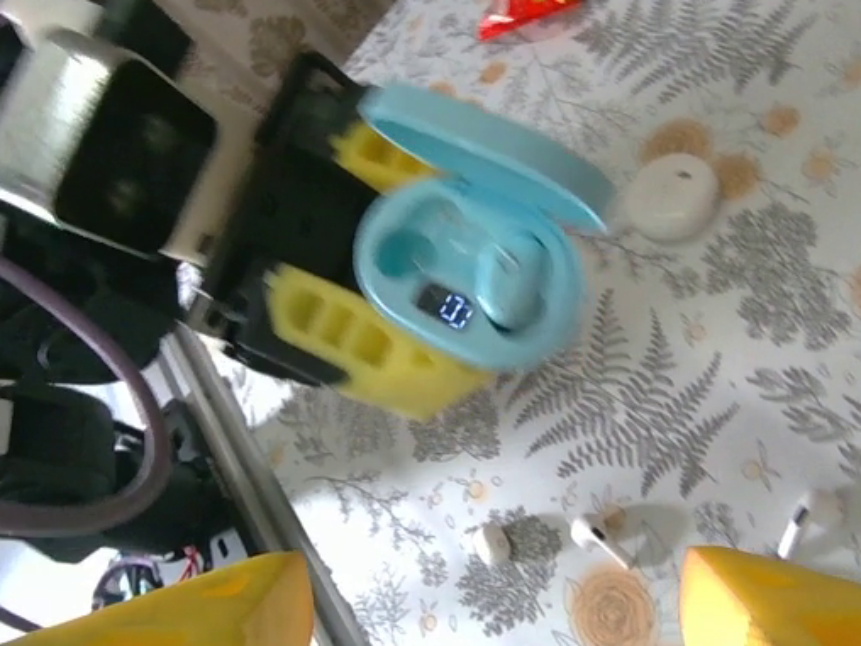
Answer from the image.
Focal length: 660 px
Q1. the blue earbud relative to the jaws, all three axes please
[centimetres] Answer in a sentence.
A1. To touch the blue earbud, the robot must shift its gripper 0.5 cm to the right, 1.9 cm up and 7.5 cm forward.

